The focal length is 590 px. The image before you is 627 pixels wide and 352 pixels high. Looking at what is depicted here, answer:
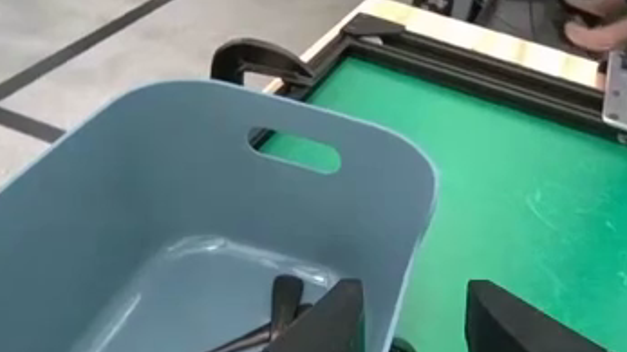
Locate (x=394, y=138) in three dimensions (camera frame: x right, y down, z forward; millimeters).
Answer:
(46, -21, 328)

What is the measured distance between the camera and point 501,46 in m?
0.71

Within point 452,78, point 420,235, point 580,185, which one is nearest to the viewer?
point 420,235

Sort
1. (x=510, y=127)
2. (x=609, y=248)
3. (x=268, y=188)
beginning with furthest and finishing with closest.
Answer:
(x=510, y=127)
(x=609, y=248)
(x=268, y=188)

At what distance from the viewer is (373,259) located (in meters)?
0.36

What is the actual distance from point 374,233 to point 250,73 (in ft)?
0.90

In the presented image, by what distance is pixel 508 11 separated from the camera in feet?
7.93

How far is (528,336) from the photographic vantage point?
7.7cm

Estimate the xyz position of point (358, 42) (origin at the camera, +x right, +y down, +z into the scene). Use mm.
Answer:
(51, -146, 649)

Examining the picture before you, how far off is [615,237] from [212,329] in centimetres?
32.9

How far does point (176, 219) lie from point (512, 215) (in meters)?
0.26

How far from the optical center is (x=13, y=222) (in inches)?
10.72

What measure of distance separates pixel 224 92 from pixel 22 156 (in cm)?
154.7

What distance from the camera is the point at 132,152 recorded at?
0.35 metres

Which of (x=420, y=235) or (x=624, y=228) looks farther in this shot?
(x=624, y=228)

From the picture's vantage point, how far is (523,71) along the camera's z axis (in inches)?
25.07

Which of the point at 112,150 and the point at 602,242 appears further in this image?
the point at 602,242

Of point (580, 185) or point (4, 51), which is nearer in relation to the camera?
point (580, 185)

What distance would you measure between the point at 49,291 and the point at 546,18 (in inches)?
97.89

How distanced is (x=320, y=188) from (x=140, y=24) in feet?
7.25

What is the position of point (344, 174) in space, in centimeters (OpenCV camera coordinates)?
(1.9, -0.1, 35.2)

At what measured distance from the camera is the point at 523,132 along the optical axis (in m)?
0.57

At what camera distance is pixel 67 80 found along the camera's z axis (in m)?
2.02
